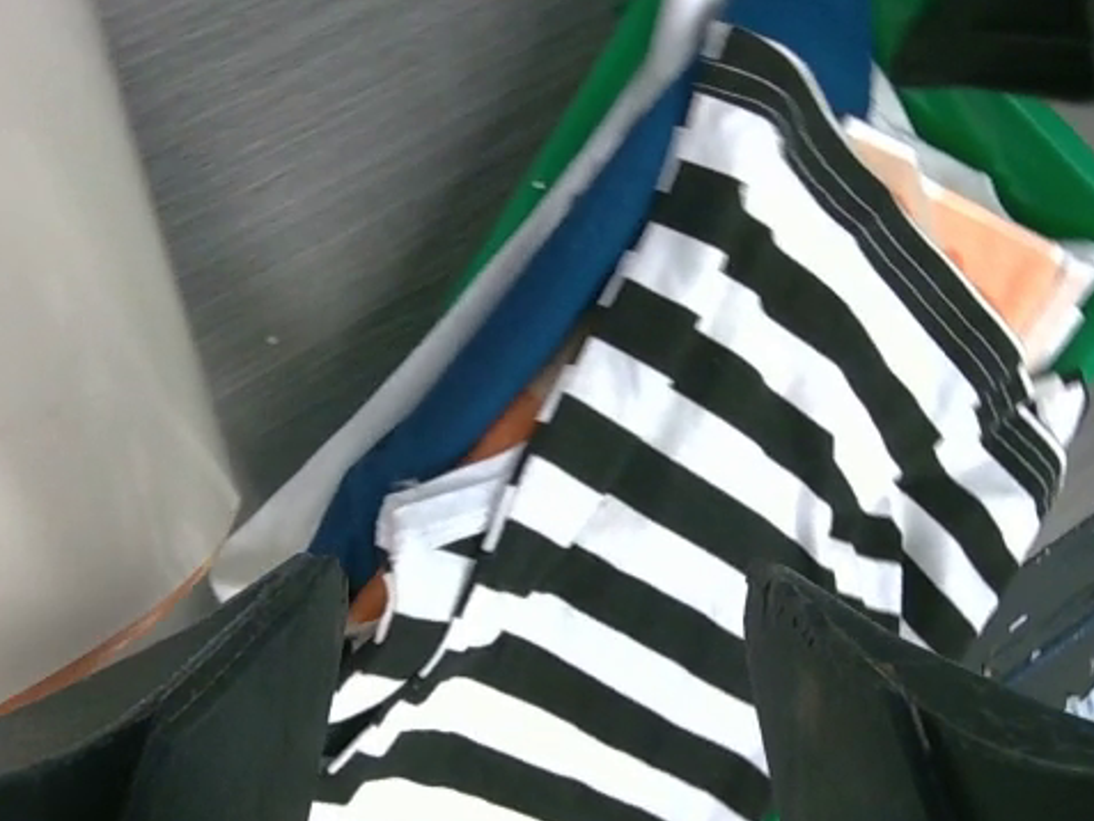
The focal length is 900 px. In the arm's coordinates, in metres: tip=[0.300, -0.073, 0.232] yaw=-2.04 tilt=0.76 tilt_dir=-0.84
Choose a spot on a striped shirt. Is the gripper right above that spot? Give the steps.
Striped shirt: at (790, 411)
Going straight down, the gripper lands at: (422, 463)
Error right in the picture ≈ 0.120 m
Error up in the picture ≈ 0.009 m
Picture right, in the arm's axes = (cos(yaw), sin(yaw)) = (cos(-2.04), sin(-2.04)) = (-0.452, -0.892)
Picture up, in the arm's axes = (-sin(yaw), cos(yaw)) = (0.892, -0.452)
Move = error right × picture right + error up × picture up = 0.120 × (-0.452, -0.892) + 0.009 × (0.892, -0.452) = (-0.046, -0.111) m
Goal = tip + move = (0.300, -0.073) + (-0.046, -0.111) = (0.254, -0.184) m
Length of the move = √((-0.046)² + (-0.111)²) = 0.120 m
Lined up (within 0.02 m)? 0.120 ≥ 0.02, so no
